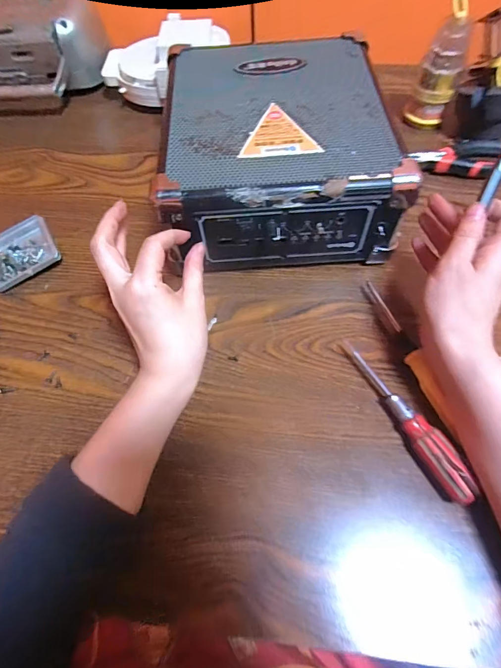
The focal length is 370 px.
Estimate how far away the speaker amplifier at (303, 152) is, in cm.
36.3
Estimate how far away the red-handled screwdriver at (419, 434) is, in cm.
28.6
